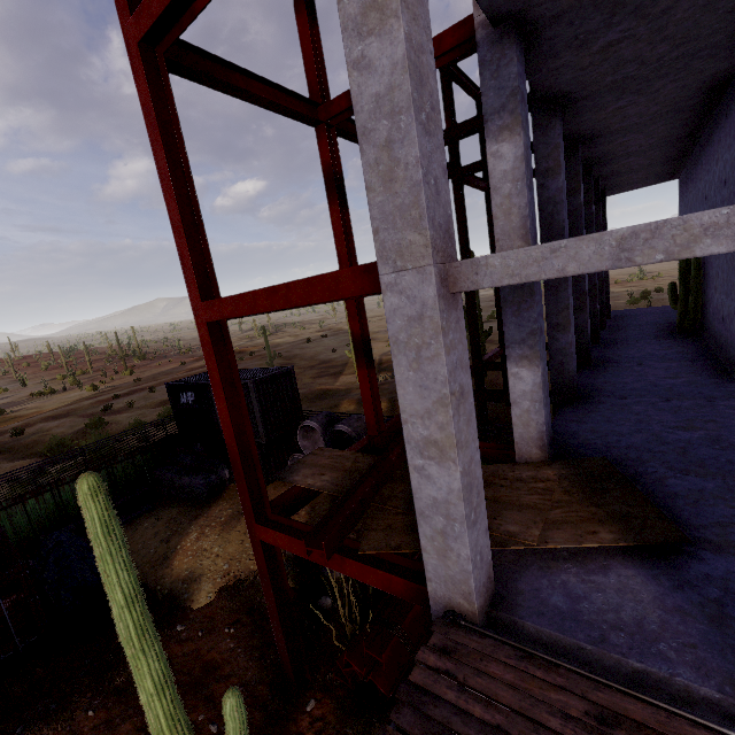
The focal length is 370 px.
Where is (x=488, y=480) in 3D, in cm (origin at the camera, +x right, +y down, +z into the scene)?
(220, 206, 668)

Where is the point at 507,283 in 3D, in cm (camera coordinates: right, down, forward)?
(127, -77, 334)

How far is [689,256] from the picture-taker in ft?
8.51

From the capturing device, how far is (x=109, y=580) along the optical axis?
377cm

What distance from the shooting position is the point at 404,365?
384 centimetres

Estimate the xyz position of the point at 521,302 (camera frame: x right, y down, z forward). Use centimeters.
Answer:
(285, -120, 678)

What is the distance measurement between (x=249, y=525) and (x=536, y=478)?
5.29m

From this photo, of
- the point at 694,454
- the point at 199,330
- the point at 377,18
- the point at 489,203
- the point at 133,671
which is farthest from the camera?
the point at 489,203

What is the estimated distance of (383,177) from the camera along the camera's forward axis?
346 centimetres

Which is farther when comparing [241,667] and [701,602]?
[241,667]

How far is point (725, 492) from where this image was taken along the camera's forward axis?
566 cm

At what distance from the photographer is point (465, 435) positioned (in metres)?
3.93

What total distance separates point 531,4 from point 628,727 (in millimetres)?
8757

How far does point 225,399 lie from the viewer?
6.23 metres

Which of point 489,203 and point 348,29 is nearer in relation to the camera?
point 348,29

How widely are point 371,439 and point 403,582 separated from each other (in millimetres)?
4899

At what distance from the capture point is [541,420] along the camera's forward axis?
7105 mm

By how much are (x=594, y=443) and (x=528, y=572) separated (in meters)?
4.21

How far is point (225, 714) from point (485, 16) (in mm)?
10941

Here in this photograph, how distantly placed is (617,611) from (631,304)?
3305 inches

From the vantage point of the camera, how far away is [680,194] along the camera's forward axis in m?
21.9

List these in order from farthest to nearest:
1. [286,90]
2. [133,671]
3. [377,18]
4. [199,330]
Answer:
[286,90], [199,330], [133,671], [377,18]

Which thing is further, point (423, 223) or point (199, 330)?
point (199, 330)
